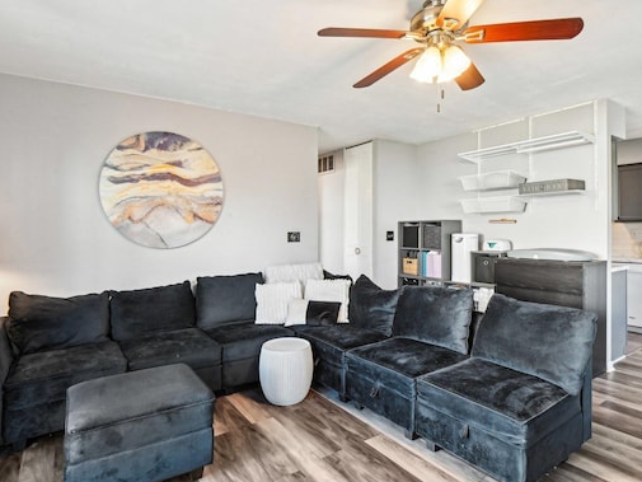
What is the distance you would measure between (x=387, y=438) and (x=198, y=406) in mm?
1234

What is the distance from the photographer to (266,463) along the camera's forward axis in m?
2.29

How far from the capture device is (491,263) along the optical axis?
14.7 ft

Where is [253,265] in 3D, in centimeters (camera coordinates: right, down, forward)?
(-74, 26, 427)

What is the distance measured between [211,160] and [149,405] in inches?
100

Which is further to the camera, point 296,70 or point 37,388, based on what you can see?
point 296,70

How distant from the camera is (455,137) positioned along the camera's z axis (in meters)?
5.18

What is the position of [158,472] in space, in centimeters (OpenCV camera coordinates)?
(-83, 118, 200)

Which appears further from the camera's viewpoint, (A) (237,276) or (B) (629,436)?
(A) (237,276)

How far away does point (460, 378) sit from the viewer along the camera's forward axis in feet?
7.73

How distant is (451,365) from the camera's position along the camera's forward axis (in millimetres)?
2578

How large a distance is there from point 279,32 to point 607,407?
3.61 m

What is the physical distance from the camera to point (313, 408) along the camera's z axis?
297 centimetres

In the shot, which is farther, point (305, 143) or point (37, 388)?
point (305, 143)

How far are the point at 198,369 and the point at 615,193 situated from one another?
552 centimetres

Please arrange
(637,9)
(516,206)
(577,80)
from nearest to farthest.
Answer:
1. (637,9)
2. (577,80)
3. (516,206)

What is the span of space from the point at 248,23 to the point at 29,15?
125 cm

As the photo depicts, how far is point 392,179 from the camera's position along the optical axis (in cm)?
549

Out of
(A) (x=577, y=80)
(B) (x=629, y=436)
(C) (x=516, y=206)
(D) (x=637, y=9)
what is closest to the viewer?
(D) (x=637, y=9)

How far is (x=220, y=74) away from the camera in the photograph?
3.06 meters

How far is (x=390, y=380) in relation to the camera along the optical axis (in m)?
2.60

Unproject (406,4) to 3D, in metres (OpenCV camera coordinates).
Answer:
(0.46, -1.28, 2.09)

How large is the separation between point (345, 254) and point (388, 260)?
2.39 feet
